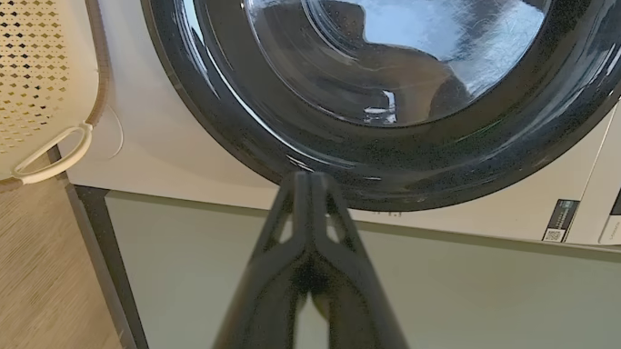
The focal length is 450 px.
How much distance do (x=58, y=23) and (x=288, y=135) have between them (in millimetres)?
298

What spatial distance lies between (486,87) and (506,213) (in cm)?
16.3

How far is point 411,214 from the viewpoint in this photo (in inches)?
22.41

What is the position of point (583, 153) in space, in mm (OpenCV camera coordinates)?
(294, -23, 477)

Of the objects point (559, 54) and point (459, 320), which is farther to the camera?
point (459, 320)

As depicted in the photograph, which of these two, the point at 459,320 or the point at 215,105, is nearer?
the point at 215,105

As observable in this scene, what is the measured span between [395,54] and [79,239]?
60.6 cm

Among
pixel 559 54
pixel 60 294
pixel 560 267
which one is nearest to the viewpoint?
pixel 559 54

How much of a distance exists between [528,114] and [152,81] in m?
0.429

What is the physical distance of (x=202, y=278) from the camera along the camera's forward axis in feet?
2.400

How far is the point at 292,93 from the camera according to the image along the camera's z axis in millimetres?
496

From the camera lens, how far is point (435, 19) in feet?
1.457

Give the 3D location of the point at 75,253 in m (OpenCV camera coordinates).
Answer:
(-0.390, 0.130, 0.753)

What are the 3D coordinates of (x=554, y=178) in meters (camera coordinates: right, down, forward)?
(0.273, 0.005, 0.500)

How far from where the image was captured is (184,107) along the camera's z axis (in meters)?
0.548

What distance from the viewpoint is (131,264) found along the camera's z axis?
29.51 inches

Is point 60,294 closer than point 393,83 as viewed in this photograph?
No

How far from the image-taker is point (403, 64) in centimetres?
47.3

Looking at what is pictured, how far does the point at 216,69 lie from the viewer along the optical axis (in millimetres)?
476

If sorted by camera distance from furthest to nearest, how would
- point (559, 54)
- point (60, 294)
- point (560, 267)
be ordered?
point (60, 294) → point (560, 267) → point (559, 54)

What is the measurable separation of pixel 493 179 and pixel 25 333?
2.219 ft

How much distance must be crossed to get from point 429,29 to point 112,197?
50.7 centimetres

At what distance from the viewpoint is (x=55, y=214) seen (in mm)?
686
